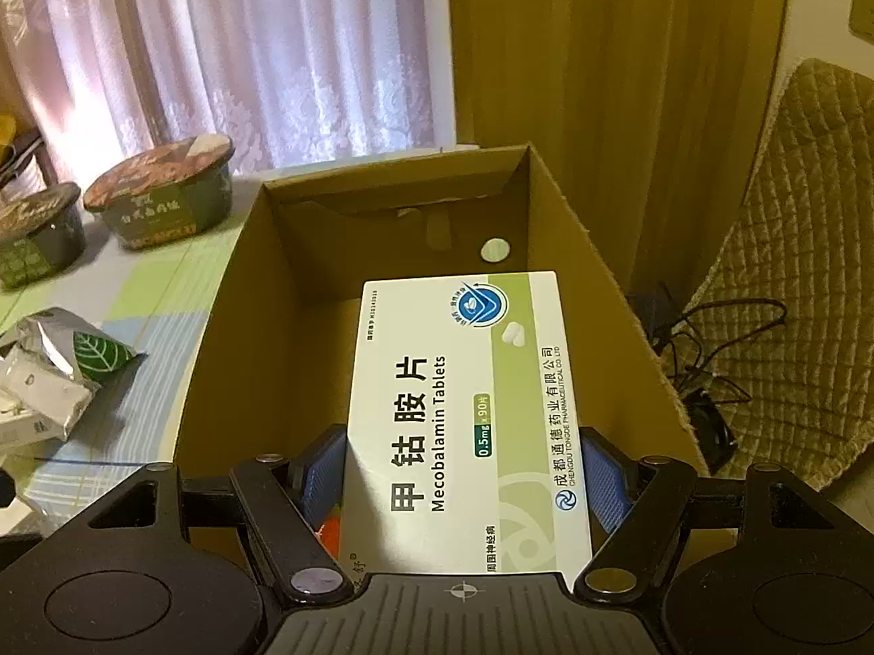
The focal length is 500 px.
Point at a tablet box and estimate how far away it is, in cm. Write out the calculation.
Position in the image: (465, 409)
Endpoints: (347, 424), (577, 422)
Apparent size = sqrt((577 - 347)^2 + (424 - 422)^2) = 230 px
Physical size: about 6.3 cm
Distance from the camera = focal length * physical size / apparent size = 500 * 6.3 / 230 = 13.7 cm
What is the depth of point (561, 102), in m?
0.63
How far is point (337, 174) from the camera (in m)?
0.36
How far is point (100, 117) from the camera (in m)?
1.20
